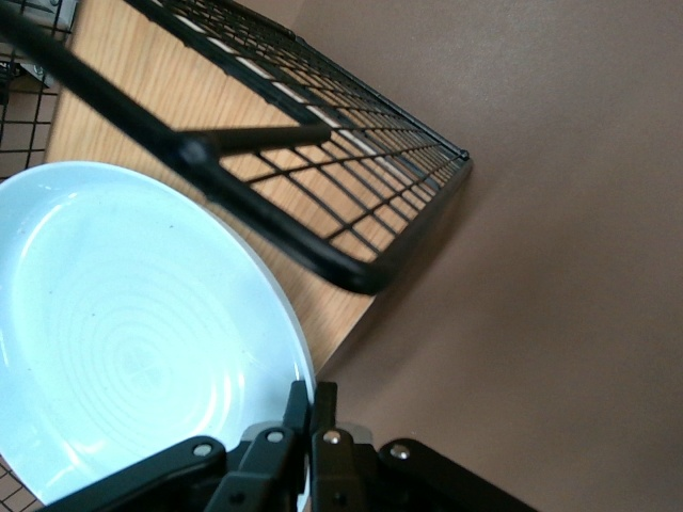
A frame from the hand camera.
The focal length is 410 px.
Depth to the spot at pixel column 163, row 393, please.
187 mm
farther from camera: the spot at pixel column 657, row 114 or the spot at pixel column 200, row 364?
The spot at pixel column 657, row 114
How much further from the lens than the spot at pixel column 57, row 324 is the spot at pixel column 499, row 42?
64 mm
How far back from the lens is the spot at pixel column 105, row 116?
54 mm
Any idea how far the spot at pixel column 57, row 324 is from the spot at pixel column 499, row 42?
290 mm
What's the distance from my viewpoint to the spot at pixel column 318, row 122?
103 mm
